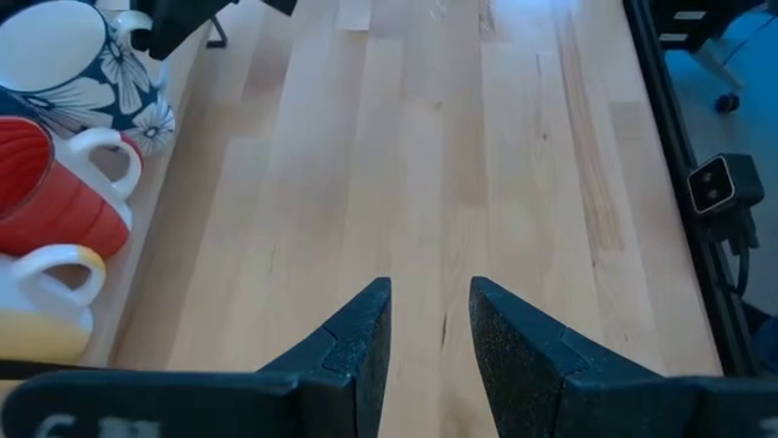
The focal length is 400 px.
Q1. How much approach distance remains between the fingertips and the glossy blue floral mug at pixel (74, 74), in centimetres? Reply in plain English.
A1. Only counting the approach direction, the glossy blue floral mug at pixel (74, 74) is forward of the fingertip plane by 18.9 centimetres.

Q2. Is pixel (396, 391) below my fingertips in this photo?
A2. Yes.

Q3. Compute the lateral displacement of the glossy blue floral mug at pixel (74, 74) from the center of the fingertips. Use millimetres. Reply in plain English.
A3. Seen from the wrist camera, the glossy blue floral mug at pixel (74, 74) is offset from the fingertips by 230 millimetres left.

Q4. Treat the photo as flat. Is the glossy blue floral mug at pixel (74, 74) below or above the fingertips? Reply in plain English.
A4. The glossy blue floral mug at pixel (74, 74) appears above the fingertips in the photo.

